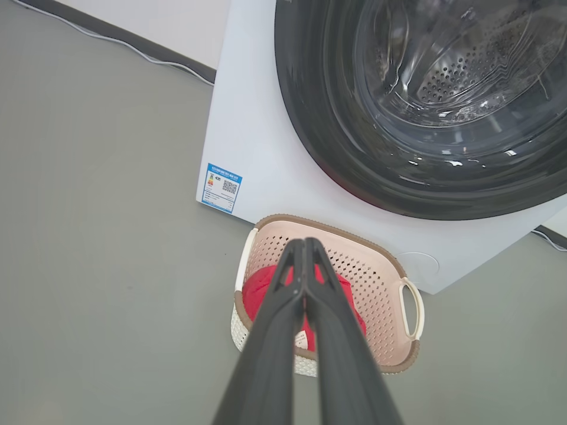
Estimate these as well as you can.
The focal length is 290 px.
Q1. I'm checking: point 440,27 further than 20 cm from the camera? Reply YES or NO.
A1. YES

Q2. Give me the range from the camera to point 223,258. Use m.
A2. 0.653 m

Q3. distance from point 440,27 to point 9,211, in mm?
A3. 808 mm

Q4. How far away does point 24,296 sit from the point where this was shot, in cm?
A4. 47.7 cm

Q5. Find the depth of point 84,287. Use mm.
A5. 519 mm

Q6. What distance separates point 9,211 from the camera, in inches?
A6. 22.8 in

